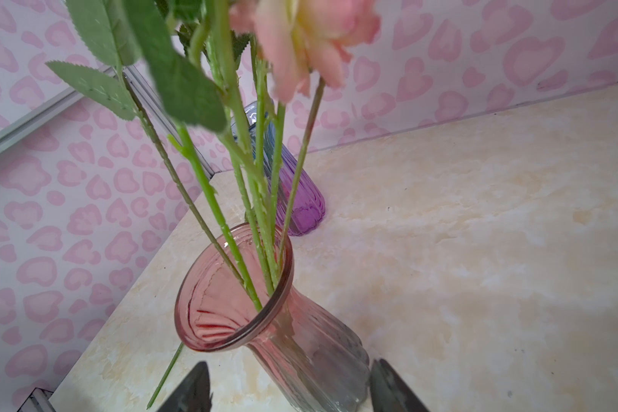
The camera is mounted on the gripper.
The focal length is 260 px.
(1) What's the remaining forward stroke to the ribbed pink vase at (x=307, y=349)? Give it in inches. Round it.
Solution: ~4 inches
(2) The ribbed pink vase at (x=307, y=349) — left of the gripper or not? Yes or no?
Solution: no
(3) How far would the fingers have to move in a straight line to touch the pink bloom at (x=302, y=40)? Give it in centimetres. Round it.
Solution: ~10 centimetres
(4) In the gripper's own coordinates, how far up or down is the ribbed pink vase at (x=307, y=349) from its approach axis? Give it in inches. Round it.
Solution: down 4 inches
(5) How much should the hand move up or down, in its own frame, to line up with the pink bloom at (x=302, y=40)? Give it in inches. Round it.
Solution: up 4 inches
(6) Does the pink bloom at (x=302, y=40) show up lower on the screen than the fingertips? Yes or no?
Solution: no
